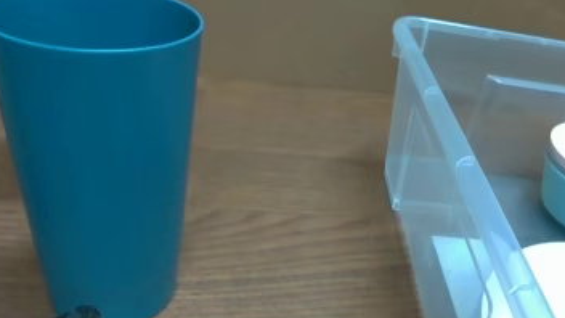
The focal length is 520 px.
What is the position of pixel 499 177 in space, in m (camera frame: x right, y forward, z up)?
(0.208, 0.475, -0.018)

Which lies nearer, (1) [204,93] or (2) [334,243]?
(2) [334,243]

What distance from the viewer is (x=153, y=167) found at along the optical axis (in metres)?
0.251

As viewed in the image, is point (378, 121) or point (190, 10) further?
point (378, 121)

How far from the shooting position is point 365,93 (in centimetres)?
61.8

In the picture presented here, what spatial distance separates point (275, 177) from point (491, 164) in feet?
0.675

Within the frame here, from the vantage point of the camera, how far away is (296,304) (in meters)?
0.328

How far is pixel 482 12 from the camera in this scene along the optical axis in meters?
0.571

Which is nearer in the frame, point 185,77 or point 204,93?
point 185,77

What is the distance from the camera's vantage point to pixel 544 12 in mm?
568

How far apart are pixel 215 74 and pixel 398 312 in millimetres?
380

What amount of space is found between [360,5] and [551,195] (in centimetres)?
29.5

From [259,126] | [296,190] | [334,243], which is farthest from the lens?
[259,126]

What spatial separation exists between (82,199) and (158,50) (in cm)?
7.9

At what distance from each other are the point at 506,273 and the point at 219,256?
22.3 cm

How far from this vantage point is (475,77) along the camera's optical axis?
1.411ft

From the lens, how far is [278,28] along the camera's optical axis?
58.8 cm

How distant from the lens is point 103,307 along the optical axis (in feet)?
0.952

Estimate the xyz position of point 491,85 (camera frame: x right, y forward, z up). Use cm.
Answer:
(18.3, 43.3, 6.4)

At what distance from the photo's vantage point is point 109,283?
0.281m

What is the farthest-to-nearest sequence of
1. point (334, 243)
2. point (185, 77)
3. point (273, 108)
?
point (273, 108)
point (334, 243)
point (185, 77)

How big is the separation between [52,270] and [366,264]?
192mm

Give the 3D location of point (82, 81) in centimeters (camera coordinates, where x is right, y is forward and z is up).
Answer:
(-7.5, 21.4, 3.0)
